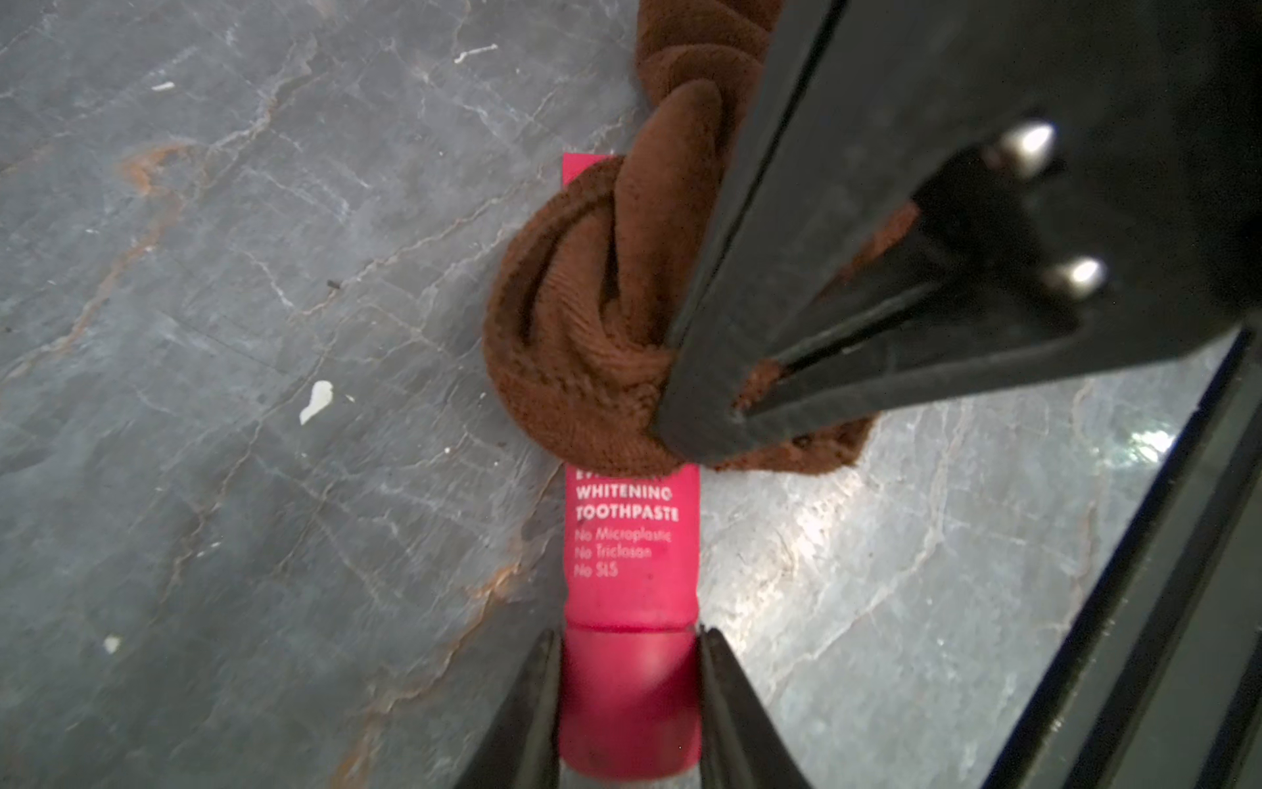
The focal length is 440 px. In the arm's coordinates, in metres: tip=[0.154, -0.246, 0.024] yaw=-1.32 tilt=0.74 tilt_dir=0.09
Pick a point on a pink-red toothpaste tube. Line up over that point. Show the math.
Pink-red toothpaste tube: pixel (631, 546)
Spot straight below the gripper: (617, 628)
Offset right in the image ≈ -0.001 m
Offset up in the image ≈ 0.021 m
Image right, in the arm's axes = (cos(yaw), sin(yaw)) = (cos(-1.32), sin(-1.32)) = (0.248, -0.969)
Image up, in the arm's axes = (-sin(yaw), cos(yaw)) = (0.969, 0.248)
Move = offset right * image right + offset up * image up = -0.001 * (0.248, -0.969) + 0.021 * (0.969, 0.248) = (0.020, 0.006) m
New position = tip + move = (0.154, -0.246) + (0.020, 0.006) = (0.174, -0.240) m
Distance to move = sqrt(0.020^2 + 0.006^2) = 0.021 m
Lined up before the move (within 0.02 m)? 0.021 >= 0.02, so no
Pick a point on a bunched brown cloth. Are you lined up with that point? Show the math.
Bunched brown cloth: pixel (581, 329)
Spot straight below the gripper: (617, 628)
Offset right in the image ≈ -0.012 m
Offset up in the image ≈ 0.059 m
Image right, in the arm's axes = (cos(yaw), sin(yaw)) = (cos(-1.32), sin(-1.32)) = (0.248, -0.969)
Image up, in the arm's axes = (-sin(yaw), cos(yaw)) = (0.969, 0.248)
Move = offset right * image right + offset up * image up = -0.012 * (0.248, -0.969) + 0.059 * (0.969, 0.248) = (0.054, 0.026) m
New position = tip + move = (0.154, -0.246) + (0.054, 0.026) = (0.208, -0.220) m
Distance to move = sqrt(0.054^2 + 0.026^2) = 0.060 m
Lined up (within 0.02 m)? 0.060 >= 0.02, so no
